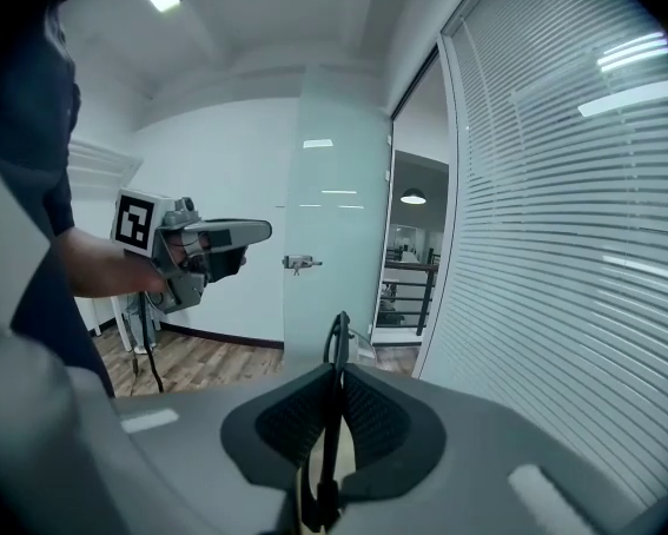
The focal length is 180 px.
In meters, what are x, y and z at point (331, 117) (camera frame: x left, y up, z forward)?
(0.025, 1.062, 1.059)

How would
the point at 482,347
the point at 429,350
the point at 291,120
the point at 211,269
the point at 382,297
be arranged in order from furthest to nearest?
1. the point at 382,297
2. the point at 291,120
3. the point at 429,350
4. the point at 482,347
5. the point at 211,269

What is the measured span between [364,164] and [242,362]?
6.526 feet

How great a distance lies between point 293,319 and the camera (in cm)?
111.7

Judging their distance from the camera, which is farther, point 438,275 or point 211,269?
point 438,275

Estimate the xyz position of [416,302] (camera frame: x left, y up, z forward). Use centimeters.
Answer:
(-100.0, -41.6, 200.7)

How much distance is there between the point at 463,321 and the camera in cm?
50.8

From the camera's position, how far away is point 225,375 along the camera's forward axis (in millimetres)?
1234

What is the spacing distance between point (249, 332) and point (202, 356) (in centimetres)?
53.0

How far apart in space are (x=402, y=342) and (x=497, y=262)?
173.5 centimetres

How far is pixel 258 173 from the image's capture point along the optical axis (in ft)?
4.564

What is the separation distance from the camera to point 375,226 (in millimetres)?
1411

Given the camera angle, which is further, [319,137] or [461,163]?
[319,137]

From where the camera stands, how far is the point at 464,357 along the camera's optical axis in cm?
46.8

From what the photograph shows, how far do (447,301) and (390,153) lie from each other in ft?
4.277

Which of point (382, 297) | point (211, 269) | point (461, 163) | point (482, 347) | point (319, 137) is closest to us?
point (211, 269)

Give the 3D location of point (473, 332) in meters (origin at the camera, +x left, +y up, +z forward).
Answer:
(-0.445, -0.205, 0.458)

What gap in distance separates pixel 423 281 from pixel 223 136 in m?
2.603

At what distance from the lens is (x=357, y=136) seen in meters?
1.170

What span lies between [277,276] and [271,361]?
31.83 inches

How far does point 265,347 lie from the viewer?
5.592 ft

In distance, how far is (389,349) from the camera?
1831 millimetres

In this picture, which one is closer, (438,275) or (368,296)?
(438,275)
